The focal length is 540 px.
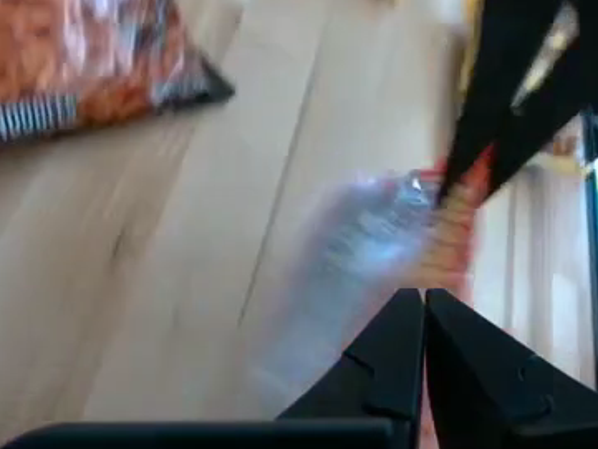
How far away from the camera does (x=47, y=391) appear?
179 mm

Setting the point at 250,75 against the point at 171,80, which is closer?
the point at 171,80

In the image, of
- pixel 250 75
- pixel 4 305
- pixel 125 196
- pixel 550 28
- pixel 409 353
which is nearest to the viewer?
pixel 409 353

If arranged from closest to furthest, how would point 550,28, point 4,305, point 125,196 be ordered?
point 550,28 → point 4,305 → point 125,196

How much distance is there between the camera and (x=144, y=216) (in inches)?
8.43

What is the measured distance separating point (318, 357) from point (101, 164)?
119mm

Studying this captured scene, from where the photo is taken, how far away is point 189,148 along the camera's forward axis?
233mm

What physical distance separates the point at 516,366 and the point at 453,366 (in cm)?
1.2

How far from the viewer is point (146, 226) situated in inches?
8.40

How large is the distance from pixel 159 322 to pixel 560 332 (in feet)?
0.911

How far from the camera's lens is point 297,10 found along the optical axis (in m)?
0.296

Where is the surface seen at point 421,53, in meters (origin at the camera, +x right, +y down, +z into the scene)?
(0.084, -0.116, 0.356)

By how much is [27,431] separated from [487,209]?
11.08 inches

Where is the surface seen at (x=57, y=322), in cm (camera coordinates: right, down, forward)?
(-7.8, 3.2, 18.6)

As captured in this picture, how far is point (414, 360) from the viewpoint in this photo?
72 millimetres

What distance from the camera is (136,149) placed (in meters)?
0.219

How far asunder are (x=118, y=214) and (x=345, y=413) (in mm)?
167

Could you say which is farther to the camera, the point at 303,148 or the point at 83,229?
the point at 303,148

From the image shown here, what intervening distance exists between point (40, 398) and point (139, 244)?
0.060m

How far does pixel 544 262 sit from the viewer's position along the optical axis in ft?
1.220

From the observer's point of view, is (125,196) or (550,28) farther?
(125,196)

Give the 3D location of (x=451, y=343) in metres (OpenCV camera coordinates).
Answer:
(0.023, 0.018, 0.079)

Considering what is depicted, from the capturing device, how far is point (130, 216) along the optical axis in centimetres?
21.1
